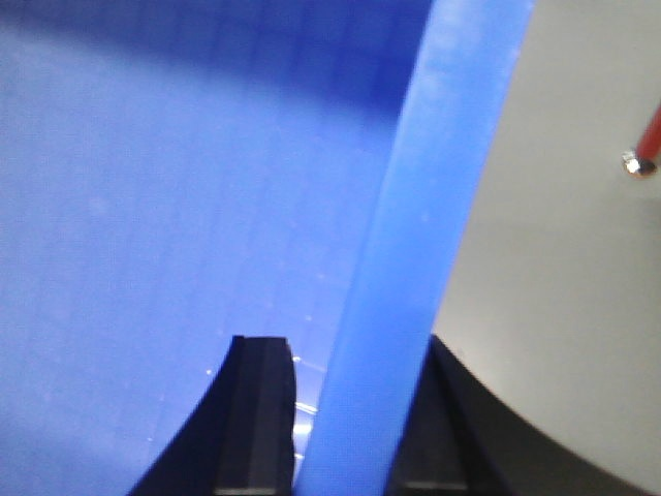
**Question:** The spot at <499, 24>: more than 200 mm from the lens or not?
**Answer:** no

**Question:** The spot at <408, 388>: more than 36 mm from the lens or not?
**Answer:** yes

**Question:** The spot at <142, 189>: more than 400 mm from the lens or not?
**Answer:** no

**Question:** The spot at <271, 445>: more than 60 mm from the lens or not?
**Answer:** yes

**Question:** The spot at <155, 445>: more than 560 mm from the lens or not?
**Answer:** no

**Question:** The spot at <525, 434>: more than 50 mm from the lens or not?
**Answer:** yes

